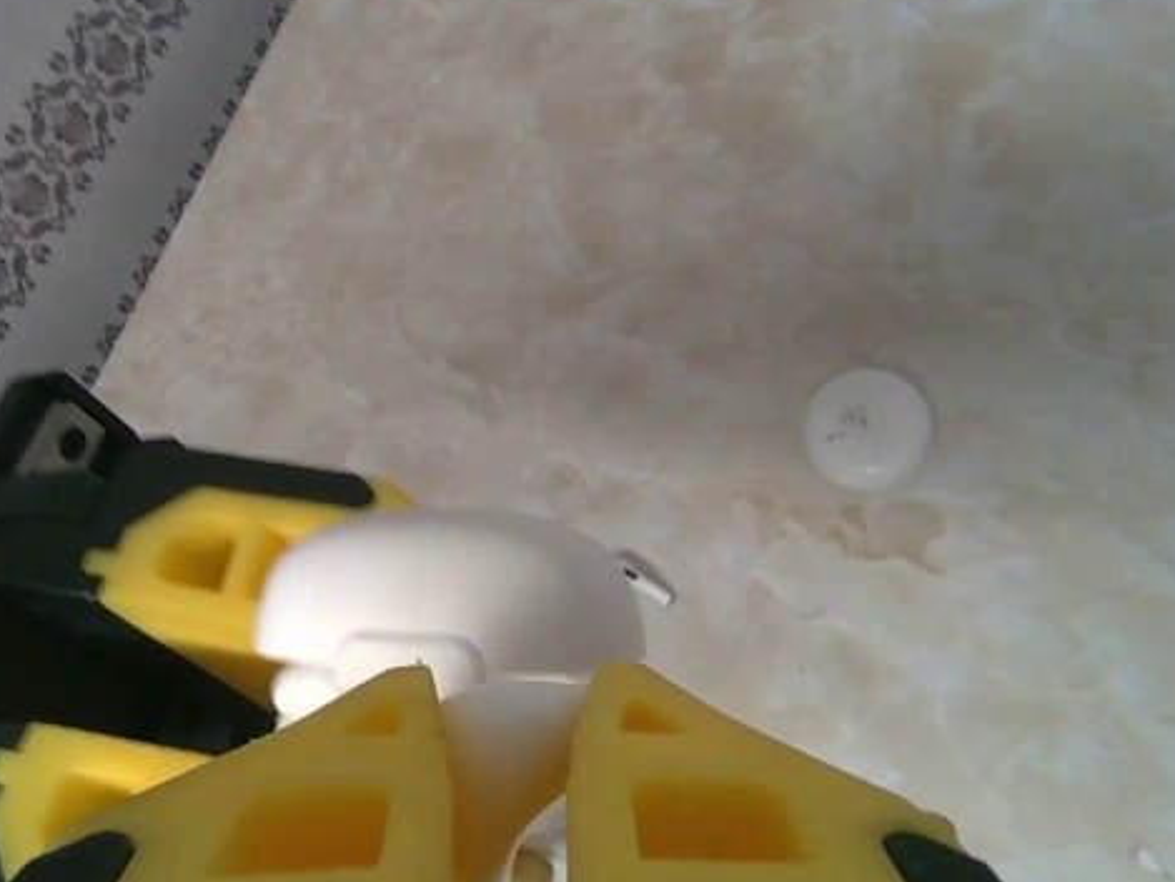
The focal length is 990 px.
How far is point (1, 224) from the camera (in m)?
0.67
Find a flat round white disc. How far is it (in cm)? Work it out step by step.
Pixel: (870, 422)
Endpoints: (805, 430), (933, 430)
Size in pixels = 933 - 805 = 128 px
Real size ≈ 4.8 cm
Distance from the camera = focal length * real size / size in pixels = 990 * 4.8 / 128 = 37.1 cm
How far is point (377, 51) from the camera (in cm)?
67.2
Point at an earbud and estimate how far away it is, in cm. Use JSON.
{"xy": [522, 783], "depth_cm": 8.9}
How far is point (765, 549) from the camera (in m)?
0.40
